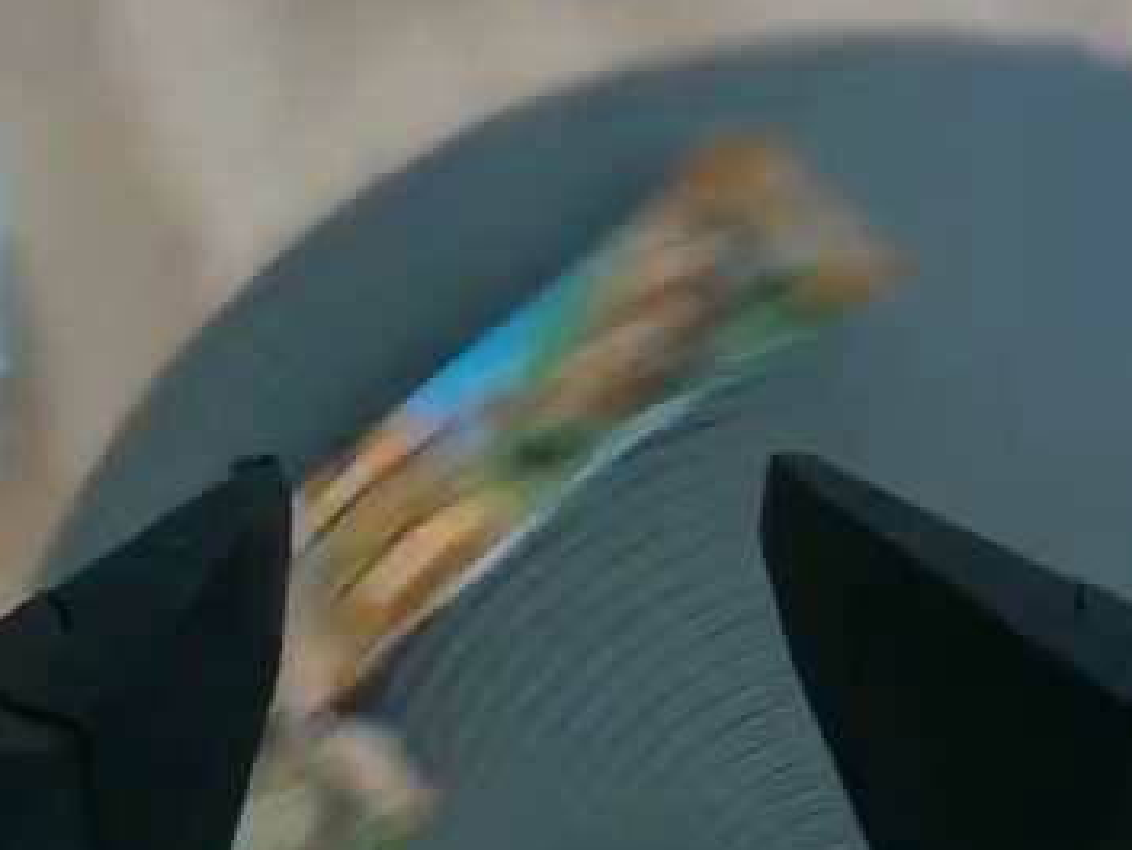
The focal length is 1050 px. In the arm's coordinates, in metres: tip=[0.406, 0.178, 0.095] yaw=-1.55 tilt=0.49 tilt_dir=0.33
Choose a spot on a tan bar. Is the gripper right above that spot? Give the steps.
Tan bar: pixel (591, 373)
Going straight down, the gripper lands at: (589, 486)
Error right in the image ~ 0.000 m
Error up in the image ~ 0.021 m
Image right, in the arm's axes = (cos(yaw), sin(yaw)) = (cos(-1.55), sin(-1.55)) = (0.021, -1.000)
Image up, in the arm's axes = (-sin(yaw), cos(yaw)) = (1.000, 0.021)
Move = error right * image right + error up * image up = 0.000 * (0.021, -1.000) + 0.021 * (1.000, 0.021) = (0.021, 0.000) m
Goal = tip + move = (0.406, 0.178) + (0.021, 0.000) = (0.427, 0.178) m
Distance to move = sqrt(0.021**2 + 0.000**2) = 0.021 m
Lined up (within 0.02 m)? 0.021 >= 0.02, so no
